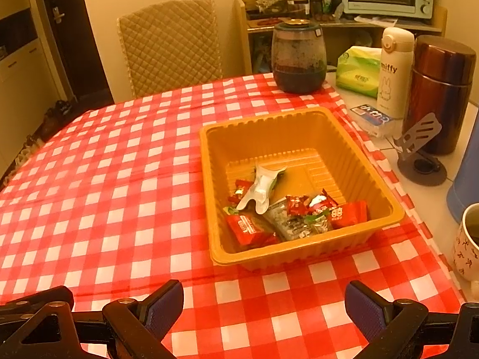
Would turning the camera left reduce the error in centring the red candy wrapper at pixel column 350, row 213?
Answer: No
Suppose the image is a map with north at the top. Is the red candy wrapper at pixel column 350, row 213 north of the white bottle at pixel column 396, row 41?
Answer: No
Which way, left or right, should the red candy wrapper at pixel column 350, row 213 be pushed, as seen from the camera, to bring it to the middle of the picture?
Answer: Left
